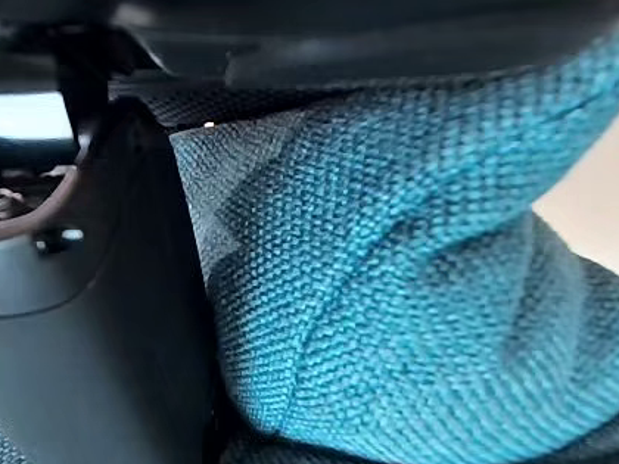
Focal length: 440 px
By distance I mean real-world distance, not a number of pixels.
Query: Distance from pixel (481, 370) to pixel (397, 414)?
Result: Somewhere around 1.3 cm.
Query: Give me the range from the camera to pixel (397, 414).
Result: Around 6.4 cm.
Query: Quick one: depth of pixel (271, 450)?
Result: Roughly 7.0 cm from the viewpoint.
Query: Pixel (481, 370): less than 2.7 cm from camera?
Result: No.
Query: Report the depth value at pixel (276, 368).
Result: Roughly 6.3 cm.
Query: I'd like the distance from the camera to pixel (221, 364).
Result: Around 6.8 cm.
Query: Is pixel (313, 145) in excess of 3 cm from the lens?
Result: Yes.
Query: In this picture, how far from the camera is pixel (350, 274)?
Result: The camera is 5.9 cm from pixel (350, 274).
